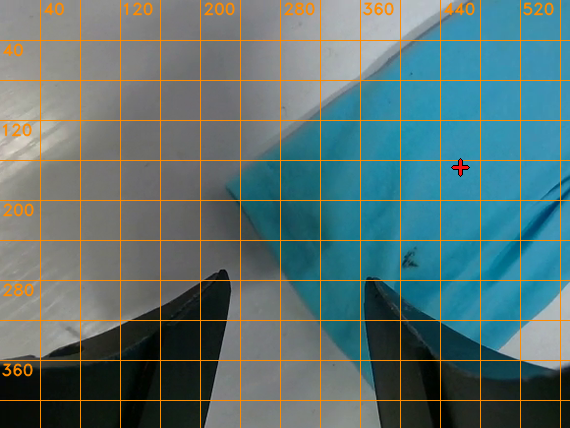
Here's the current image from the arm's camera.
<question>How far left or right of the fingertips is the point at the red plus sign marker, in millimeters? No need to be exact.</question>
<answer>right by 83</answer>
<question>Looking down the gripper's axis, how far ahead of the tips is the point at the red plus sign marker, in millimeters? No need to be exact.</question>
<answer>76</answer>
